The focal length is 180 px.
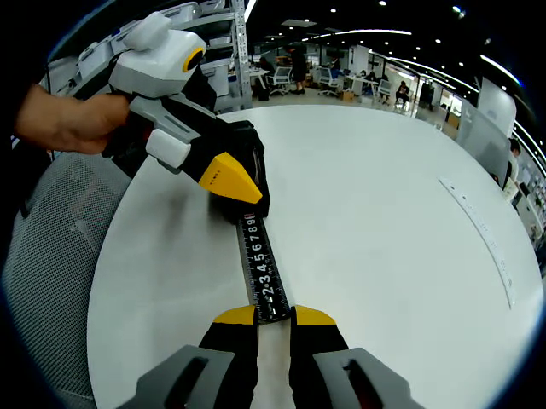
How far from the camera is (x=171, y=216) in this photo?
197 mm

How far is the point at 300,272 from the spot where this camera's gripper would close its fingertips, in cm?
3.2

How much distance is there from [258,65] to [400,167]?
4.805m

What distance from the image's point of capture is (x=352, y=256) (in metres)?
0.154

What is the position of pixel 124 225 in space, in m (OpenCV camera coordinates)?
(-0.212, 0.011, 0.190)

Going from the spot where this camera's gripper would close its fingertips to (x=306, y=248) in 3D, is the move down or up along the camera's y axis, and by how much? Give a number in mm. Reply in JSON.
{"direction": "up", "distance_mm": 34}

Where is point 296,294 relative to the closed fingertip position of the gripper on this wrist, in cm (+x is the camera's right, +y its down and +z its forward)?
(1.3, -0.1, 0.9)

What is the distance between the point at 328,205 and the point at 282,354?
156mm

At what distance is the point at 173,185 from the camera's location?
9.47 inches

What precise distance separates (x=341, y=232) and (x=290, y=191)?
7.9 centimetres

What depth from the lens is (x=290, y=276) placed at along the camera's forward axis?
0.477 feet

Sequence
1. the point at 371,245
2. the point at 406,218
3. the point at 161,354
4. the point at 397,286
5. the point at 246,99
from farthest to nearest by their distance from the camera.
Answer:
the point at 246,99 → the point at 406,218 → the point at 371,245 → the point at 397,286 → the point at 161,354

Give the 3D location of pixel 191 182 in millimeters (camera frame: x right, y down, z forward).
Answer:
(-122, -51, 241)

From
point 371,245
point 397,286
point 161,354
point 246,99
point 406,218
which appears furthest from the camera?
point 246,99

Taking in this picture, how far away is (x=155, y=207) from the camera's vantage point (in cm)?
21.0

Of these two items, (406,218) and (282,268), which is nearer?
(282,268)

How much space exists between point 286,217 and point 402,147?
0.343 metres

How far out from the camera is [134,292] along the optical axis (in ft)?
0.424

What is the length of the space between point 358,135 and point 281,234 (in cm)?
31.2

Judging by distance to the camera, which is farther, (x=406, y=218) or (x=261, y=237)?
(x=406, y=218)

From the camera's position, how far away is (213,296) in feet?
0.439

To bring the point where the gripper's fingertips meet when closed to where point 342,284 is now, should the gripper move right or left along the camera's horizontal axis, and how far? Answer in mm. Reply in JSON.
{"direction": "right", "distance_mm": 53}

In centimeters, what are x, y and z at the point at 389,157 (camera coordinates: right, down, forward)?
(21.5, -11.4, 27.7)

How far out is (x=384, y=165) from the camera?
256 mm

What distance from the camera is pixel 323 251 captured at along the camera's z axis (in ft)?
0.524

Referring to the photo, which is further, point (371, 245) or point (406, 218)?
point (406, 218)

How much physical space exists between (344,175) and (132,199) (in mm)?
330
